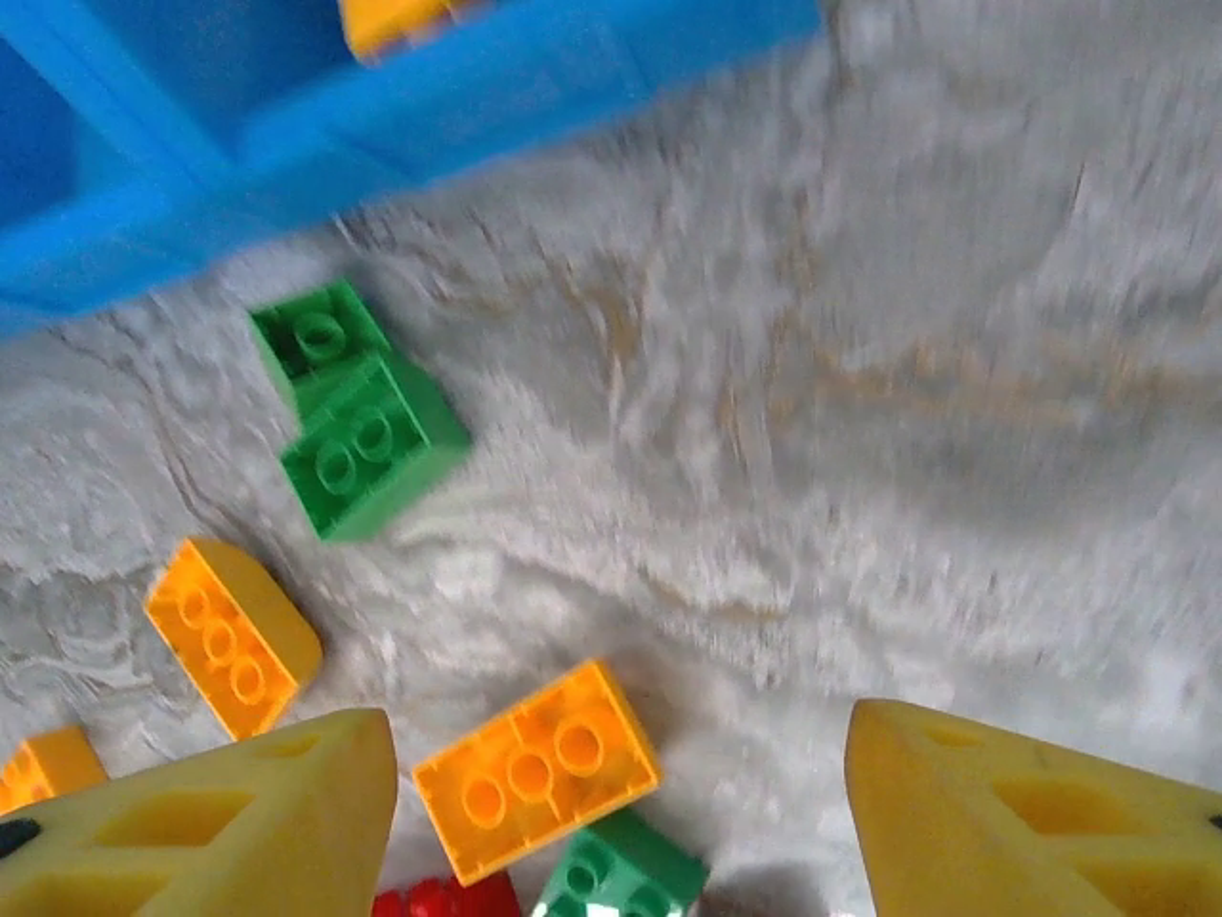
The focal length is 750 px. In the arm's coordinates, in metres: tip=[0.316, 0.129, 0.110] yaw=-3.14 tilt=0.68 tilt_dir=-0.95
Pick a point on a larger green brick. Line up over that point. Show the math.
Larger green brick: at (621, 868)
Spot straight below the gripper: (791, 637)
Offset right in the picture ~ -0.038 m
Offset up in the picture ~ -0.052 m
Picture right, in the arm's axes = (cos(yaw), sin(yaw)) = (cos(-3.14), sin(-3.14)) = (-1.000, -0.002)
Picture up, in the arm's axes = (-sin(yaw), cos(yaw)) = (0.002, -1.000)
Move = offset right * picture right + offset up * picture up = -0.038 * (-1.000, -0.002) + (-0.052) * (0.002, -1.000) = (0.038, 0.052) m
Goal = tip + move = (0.316, 0.129) + (0.038, 0.052) = (0.354, 0.181) m
Length of the move = sqrt(0.038**2 + 0.052**2) = 0.064 m
Lined up to begin with (within 0.02 m)? 0.064 >= 0.02, so no
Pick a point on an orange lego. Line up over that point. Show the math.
Orange lego: at (58, 763)
Spot straight below the gripper: (791, 637)
Offset right in the picture ~ -0.267 m
Offset up in the picture ~ -0.055 m
Picture right, in the arm's axes = (cos(yaw), sin(yaw)) = (cos(-3.14), sin(-3.14)) = (-1.000, -0.002)
Picture up, in the arm's axes = (-sin(yaw), cos(yaw)) = (0.002, -1.000)
Move = offset right * picture right + offset up * picture up = -0.267 * (-1.000, -0.002) + (-0.055) * (0.002, -1.000) = (0.267, 0.056) m
Goal = tip + move = (0.316, 0.129) + (0.267, 0.056) = (0.583, 0.185) m
Length of the move = sqrt(0.267**2 + 0.056**2) = 0.273 m
Lined up to begin with (within 0.02 m)? 0.273 >= 0.02, so no
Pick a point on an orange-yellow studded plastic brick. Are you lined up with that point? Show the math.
Orange-yellow studded plastic brick: at (566, 755)
Spot straight below the gripper: (791, 637)
Offset right in the picture ~ -0.050 m
Offset up in the picture ~ -0.027 m
Picture right, in the arm's axes = (cos(yaw), sin(yaw)) = (cos(-3.14), sin(-3.14)) = (-1.000, -0.002)
Picture up, in the arm's axes = (-sin(yaw), cos(yaw)) = (0.002, -1.000)
Move = offset right * picture right + offset up * picture up = -0.050 * (-1.000, -0.002) + (-0.027) * (0.002, -1.000) = (0.050, 0.027) m
Goal = tip + move = (0.316, 0.129) + (0.050, 0.027) = (0.366, 0.156) m
Length of the move = sqrt(0.050**2 + 0.027**2) = 0.057 m
Lined up (within 0.02 m)? 0.057 >= 0.02, so no
